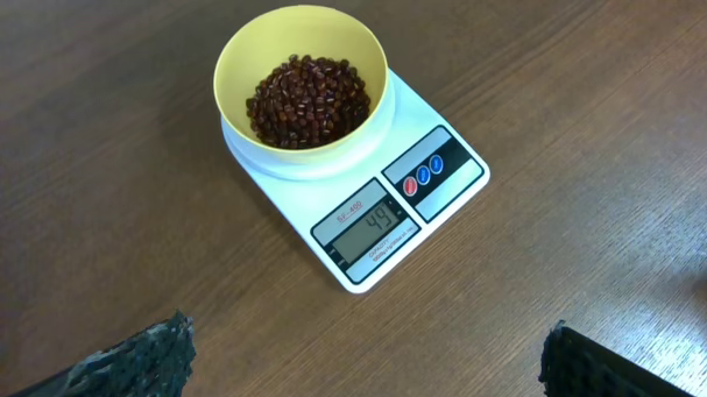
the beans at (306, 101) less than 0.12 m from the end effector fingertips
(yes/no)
No.
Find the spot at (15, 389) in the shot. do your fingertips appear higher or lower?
Higher.
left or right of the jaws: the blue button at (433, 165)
right
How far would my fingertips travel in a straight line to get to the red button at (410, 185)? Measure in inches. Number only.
8.5
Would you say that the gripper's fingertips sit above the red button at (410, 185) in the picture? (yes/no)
No.
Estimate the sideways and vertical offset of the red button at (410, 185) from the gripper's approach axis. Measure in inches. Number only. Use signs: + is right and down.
[1.2, 1.7]
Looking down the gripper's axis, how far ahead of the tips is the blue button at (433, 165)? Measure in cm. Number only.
22.2
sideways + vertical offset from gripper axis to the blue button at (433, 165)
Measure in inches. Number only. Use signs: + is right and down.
[2.0, 1.2]
